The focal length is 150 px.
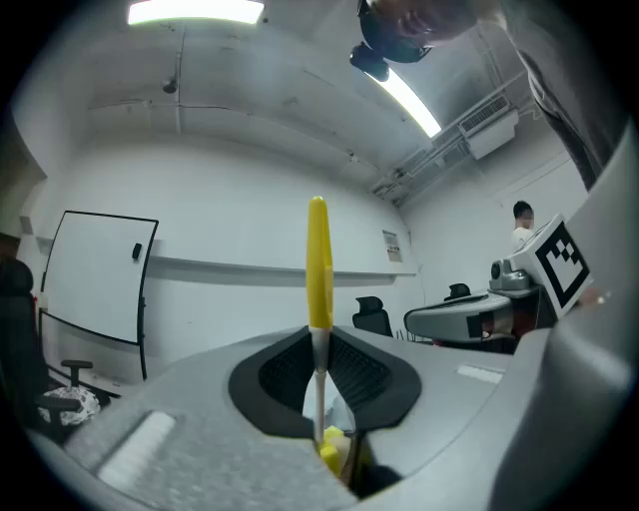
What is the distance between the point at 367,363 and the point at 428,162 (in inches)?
135.79

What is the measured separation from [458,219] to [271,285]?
3.347 metres

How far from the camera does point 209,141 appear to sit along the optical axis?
1.503 metres

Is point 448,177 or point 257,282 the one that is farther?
point 448,177

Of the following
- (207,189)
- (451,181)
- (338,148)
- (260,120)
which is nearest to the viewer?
(207,189)

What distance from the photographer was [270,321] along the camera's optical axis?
1390mm

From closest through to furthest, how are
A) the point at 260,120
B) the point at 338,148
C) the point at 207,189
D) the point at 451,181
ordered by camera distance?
1. the point at 207,189
2. the point at 260,120
3. the point at 338,148
4. the point at 451,181

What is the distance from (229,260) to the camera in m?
1.245

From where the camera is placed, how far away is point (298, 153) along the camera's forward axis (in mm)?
2080

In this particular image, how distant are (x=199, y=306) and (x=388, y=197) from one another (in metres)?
3.754

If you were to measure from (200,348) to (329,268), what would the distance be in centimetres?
161.3

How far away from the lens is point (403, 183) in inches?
108.20

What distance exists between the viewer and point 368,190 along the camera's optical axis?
115.04 inches

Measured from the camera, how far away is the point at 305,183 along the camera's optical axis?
2084 millimetres

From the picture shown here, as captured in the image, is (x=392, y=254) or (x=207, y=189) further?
(x=392, y=254)

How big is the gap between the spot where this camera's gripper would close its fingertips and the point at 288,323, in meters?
1.567

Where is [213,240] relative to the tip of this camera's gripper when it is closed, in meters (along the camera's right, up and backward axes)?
(-1.001, 0.167, -1.115)

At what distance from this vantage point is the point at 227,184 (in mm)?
1469

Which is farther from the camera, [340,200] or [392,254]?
[392,254]

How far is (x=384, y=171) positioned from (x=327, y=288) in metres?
3.199

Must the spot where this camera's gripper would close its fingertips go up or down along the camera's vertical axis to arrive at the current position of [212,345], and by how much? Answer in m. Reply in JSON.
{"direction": "down", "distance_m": 0.783}

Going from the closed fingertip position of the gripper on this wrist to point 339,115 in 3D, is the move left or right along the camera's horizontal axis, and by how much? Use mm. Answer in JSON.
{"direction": "right", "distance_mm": 268}

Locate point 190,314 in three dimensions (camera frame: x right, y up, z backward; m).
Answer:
(-1.160, -0.561, -1.039)

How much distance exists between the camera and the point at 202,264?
1.196 meters

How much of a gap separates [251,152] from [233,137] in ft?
1.180

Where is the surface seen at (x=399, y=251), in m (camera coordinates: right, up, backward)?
(1.561, 0.024, -2.748)

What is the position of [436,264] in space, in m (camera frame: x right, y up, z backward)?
(2.322, -0.255, -2.557)
